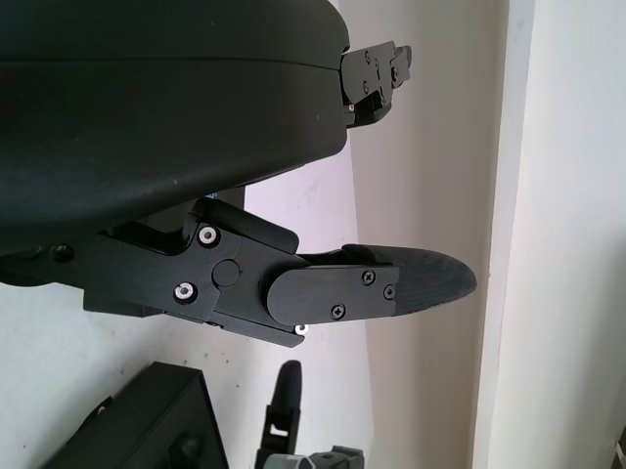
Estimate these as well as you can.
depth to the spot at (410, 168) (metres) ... 0.57
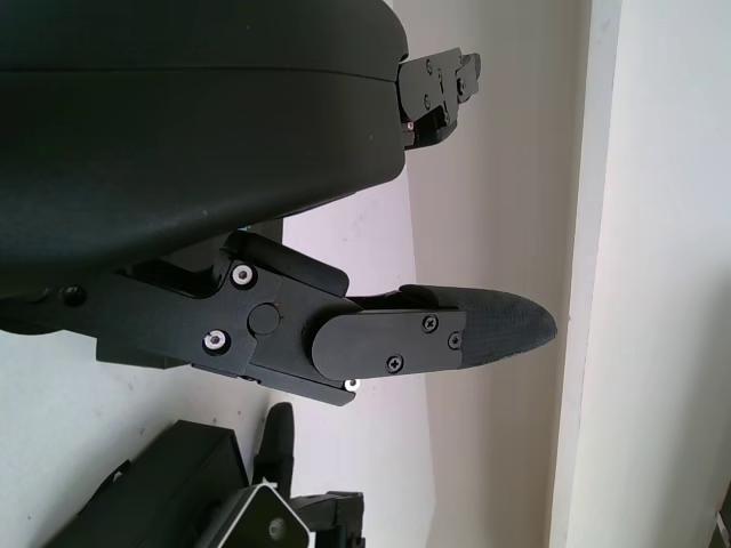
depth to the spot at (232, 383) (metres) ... 0.29
